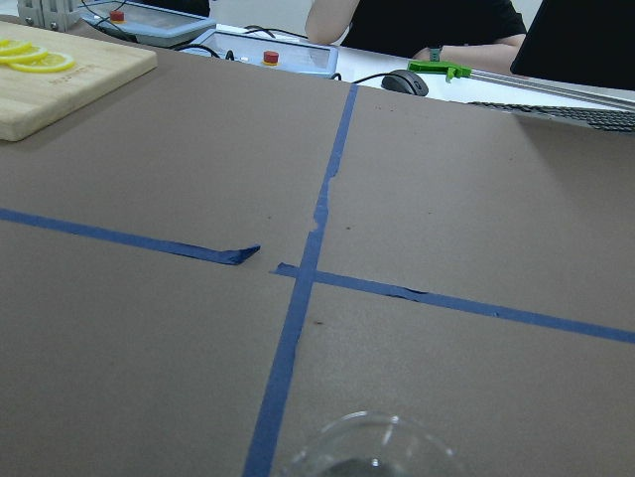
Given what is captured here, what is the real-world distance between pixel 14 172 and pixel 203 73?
0.946 ft

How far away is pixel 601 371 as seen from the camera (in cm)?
24.4

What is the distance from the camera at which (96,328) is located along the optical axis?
21.7 centimetres

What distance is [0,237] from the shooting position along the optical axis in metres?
0.259

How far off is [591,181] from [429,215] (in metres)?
0.215

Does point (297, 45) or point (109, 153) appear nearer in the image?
point (109, 153)

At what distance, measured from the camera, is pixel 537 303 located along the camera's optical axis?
0.929ft

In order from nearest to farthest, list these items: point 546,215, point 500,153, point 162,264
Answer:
point 162,264 < point 546,215 < point 500,153

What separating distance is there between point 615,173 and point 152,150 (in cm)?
46.1

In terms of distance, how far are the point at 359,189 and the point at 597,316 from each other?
0.611ft

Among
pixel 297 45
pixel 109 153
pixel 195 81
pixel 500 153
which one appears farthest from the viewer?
pixel 297 45

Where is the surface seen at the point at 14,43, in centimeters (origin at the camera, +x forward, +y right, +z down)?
(44.9, -30.0, -19.1)

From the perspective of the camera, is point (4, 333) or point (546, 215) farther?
point (546, 215)

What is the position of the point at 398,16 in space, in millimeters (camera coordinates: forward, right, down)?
(1201, 209, -577)

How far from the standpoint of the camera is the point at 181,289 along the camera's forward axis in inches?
9.72

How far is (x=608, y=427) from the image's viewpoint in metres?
0.214

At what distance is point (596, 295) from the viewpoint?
0.299 m

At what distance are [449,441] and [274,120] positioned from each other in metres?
0.349

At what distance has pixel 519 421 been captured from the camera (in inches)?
8.25

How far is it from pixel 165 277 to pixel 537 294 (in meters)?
0.227

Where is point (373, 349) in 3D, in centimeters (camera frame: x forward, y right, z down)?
(23.3, 2.8, 5.7)

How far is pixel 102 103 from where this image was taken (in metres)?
0.431

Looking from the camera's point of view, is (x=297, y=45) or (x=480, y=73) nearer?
(x=297, y=45)
